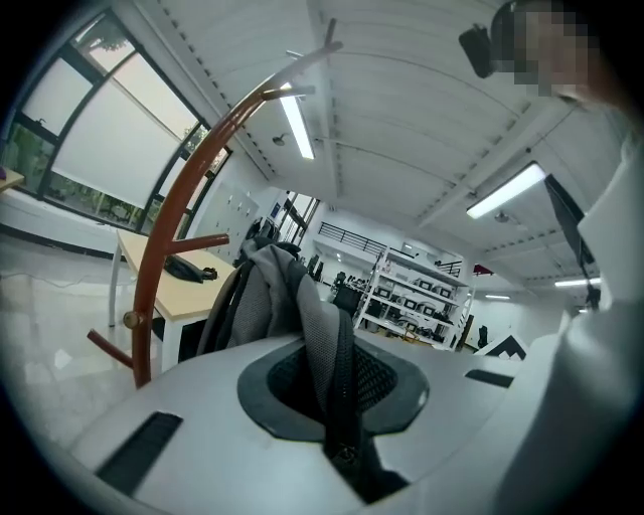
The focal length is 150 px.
Prompt: Find the depth of the spot at pixel 421,193. Use feet. Reply in plain English.
Response: The camera is 6.7 ft from the spot at pixel 421,193.

Prompt: Quick one: how much further out is the spot at pixel 404,333 than the spot at pixel 409,125? Use feet. Reply in plain English.
Response: By about 2.7 ft.

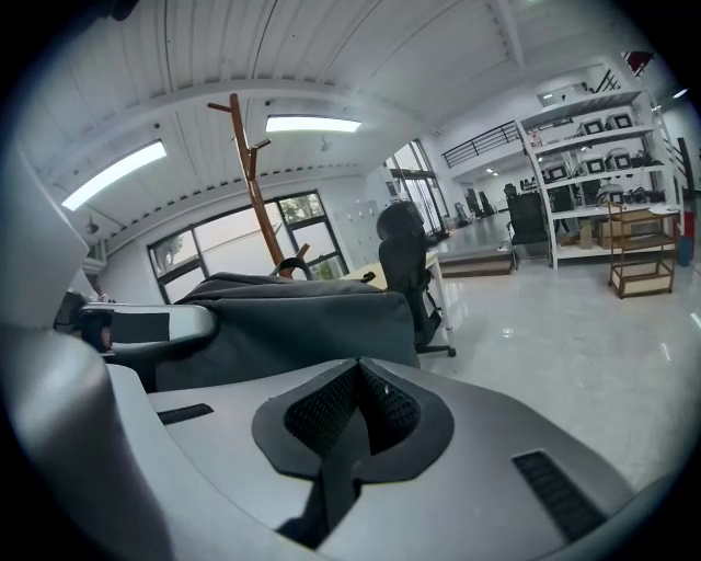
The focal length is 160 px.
Prompt: Find the depth of the spot at pixel 437,206. Use feet. Reply in plain English.
Response: The camera is 13.5 ft from the spot at pixel 437,206.

Prompt: Quick one: how much further out is the spot at pixel 478,336 than the spot at pixel 400,238? Use feet. Reply in plain English.
Response: By about 1.3 ft.

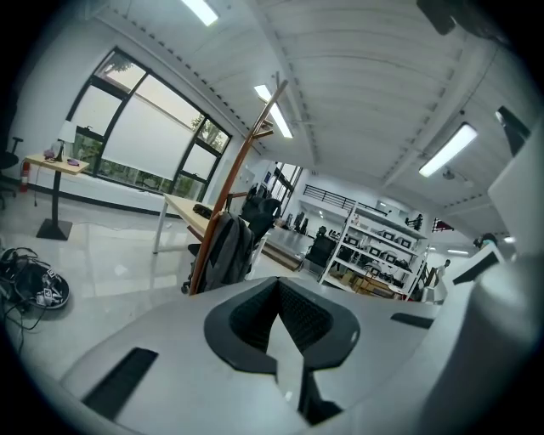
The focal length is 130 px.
Prompt: Find the depth of the spot at pixel 246,257. Use feet. Reply in plain English.
Response: The camera is 1.4 ft from the spot at pixel 246,257.

Prompt: Quick one: how much further out is the spot at pixel 273,171 than the spot at pixel 225,106? Use feet. Reply in plain English.
Response: By about 8.0 ft.

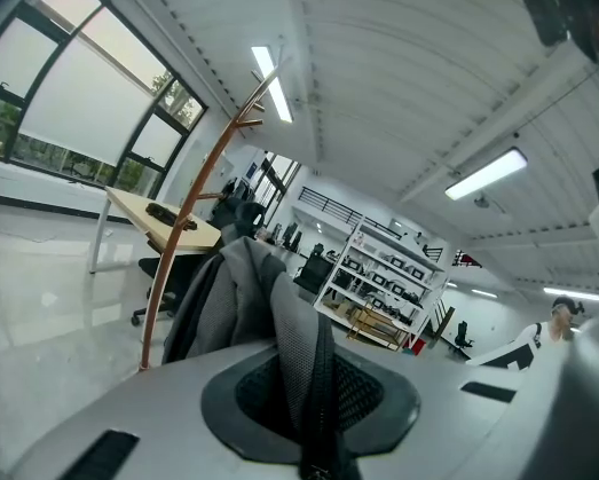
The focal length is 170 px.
Prompt: Find the depth of the spot at pixel 154,240. Use feet. Reply in plain English.
Response: The camera is 2.3 ft from the spot at pixel 154,240.

